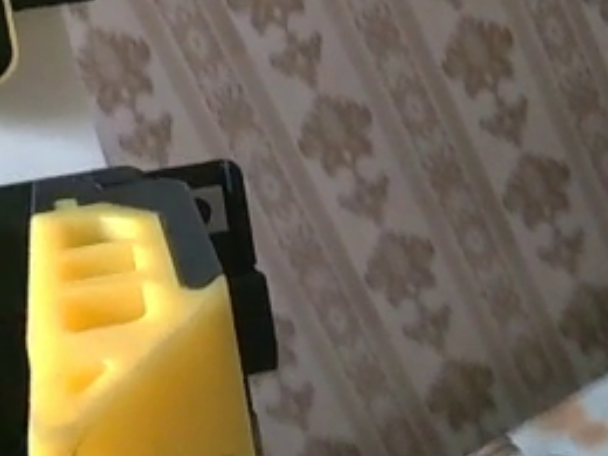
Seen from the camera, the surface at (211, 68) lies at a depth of 740 millimeters.
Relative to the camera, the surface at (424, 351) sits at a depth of 853 millimeters.
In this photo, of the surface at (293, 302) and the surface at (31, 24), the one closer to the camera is the surface at (31, 24).
